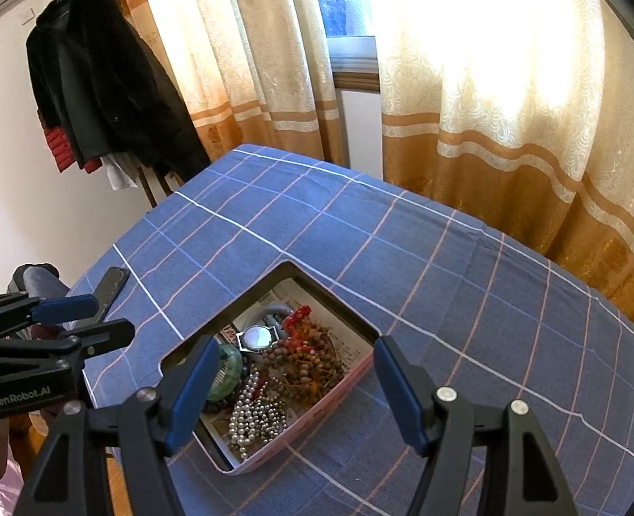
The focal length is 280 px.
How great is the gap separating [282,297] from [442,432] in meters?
0.292

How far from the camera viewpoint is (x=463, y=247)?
1.129 feet

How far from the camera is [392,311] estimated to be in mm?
308

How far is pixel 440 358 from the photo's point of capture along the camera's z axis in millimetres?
262

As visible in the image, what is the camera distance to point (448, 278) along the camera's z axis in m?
0.322

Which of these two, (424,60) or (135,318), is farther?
(424,60)

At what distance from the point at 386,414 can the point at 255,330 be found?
170 mm

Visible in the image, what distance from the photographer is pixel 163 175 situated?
3.751ft

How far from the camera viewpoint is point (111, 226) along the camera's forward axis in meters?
1.216

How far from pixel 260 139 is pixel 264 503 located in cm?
110.0

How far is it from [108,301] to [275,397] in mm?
342

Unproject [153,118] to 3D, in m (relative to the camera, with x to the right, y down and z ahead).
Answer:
(-0.611, -0.548, 0.813)

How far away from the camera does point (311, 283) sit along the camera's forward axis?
1.103 feet

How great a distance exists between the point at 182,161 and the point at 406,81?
949 millimetres

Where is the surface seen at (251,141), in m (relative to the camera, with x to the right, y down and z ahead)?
(-0.255, -0.471, 1.014)

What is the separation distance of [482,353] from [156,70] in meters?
1.304

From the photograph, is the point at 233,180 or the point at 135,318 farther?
the point at 233,180

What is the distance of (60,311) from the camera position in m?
0.130

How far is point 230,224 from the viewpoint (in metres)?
0.444

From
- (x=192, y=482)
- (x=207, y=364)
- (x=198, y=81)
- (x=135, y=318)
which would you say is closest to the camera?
(x=207, y=364)

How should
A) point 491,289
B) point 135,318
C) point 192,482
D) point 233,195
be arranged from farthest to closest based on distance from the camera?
point 233,195 → point 135,318 → point 491,289 → point 192,482

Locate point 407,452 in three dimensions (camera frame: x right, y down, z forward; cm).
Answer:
(9.2, 18.5, 20.6)

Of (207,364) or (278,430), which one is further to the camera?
(278,430)
